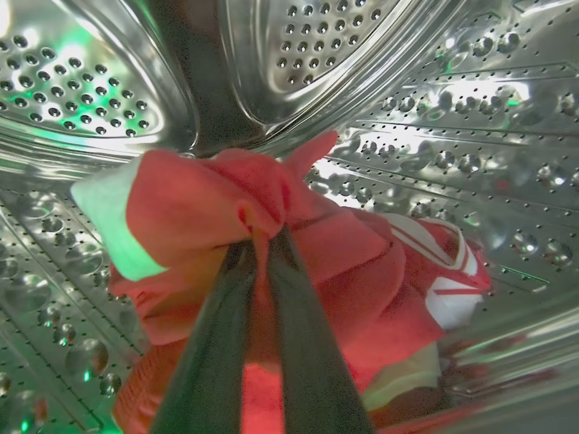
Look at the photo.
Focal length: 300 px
Find which of the surface at <357, 144> and the surface at <101, 40> lies farther from the camera. Answer: The surface at <357, 144>
Find which of the surface at <79, 27> and the surface at <476, 114> lies farther from the camera. Answer: The surface at <476, 114>
Range to the surface at <90, 132> (m)? Answer: Around 0.288 meters
